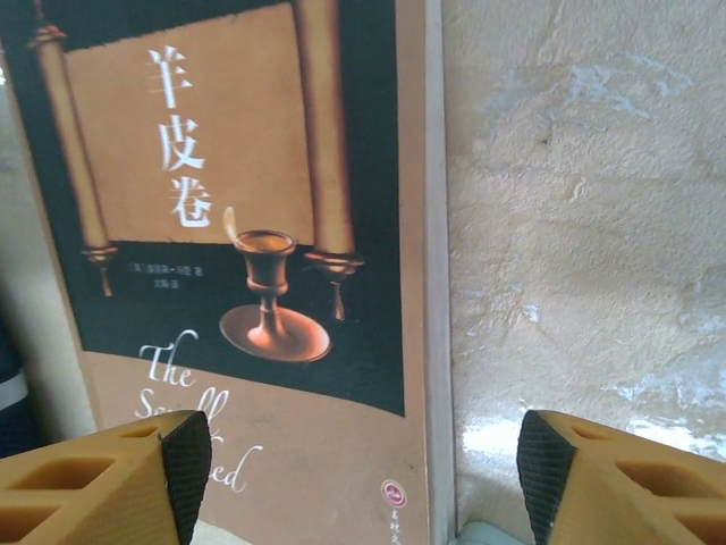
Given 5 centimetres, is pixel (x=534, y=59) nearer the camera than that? no
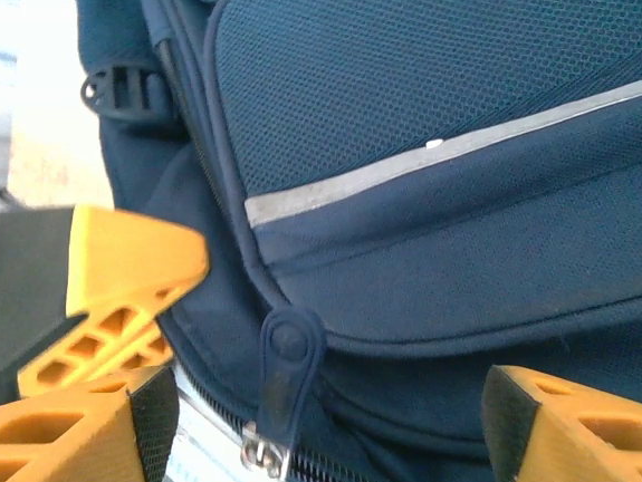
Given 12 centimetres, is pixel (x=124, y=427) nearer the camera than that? yes
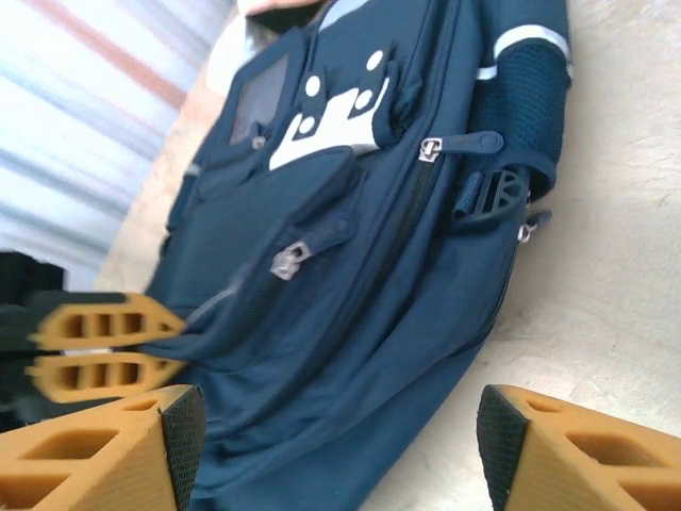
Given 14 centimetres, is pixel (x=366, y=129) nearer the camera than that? no
